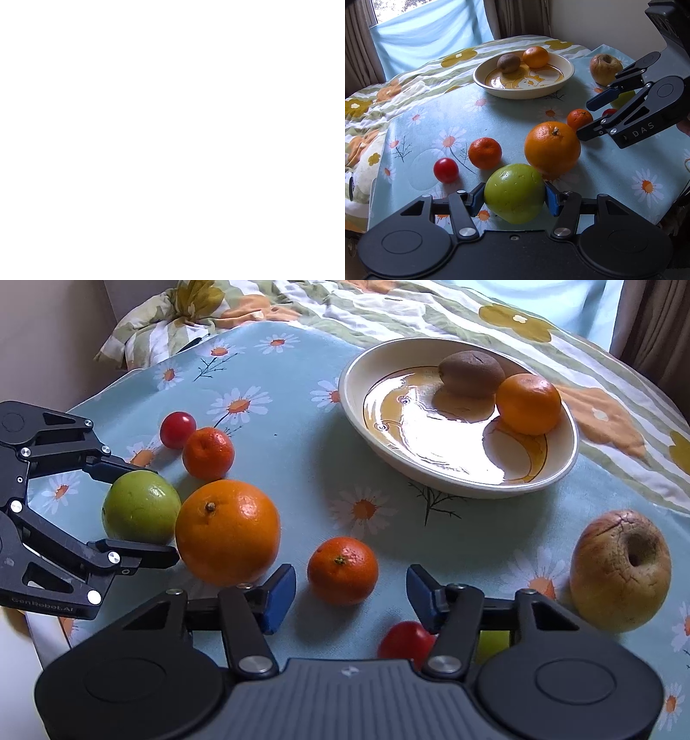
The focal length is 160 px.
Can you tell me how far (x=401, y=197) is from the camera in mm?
175

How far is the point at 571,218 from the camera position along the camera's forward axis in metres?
0.072

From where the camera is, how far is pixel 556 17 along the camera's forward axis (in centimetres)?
100.2

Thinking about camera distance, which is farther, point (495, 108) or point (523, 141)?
point (495, 108)

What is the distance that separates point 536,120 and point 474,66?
748 mm

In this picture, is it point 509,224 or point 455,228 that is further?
point 509,224

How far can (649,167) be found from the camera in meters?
0.159

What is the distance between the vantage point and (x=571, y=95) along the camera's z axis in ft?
0.852

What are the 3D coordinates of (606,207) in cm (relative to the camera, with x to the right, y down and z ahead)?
(5.3, 3.3, 7.8)

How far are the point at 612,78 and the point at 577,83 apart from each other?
7.2 centimetres

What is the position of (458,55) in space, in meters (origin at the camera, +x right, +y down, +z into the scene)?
(-0.392, -0.659, 0.931)

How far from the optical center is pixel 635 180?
15.3 centimetres

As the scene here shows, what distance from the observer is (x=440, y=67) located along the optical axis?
0.865 m

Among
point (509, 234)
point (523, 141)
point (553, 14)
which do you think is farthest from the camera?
point (553, 14)

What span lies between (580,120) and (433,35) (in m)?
1.539

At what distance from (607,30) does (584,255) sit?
1.168m

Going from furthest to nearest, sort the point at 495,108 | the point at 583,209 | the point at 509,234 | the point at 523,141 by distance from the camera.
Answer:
the point at 495,108
the point at 523,141
the point at 583,209
the point at 509,234

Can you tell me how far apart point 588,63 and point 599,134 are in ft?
0.994

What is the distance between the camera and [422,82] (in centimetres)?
77.8

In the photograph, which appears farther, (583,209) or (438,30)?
(438,30)

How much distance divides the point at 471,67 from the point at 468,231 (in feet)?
3.020

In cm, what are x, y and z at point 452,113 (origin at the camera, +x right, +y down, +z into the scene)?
(-11.1, -6.5, 26.8)

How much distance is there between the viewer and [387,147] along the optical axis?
0.225m
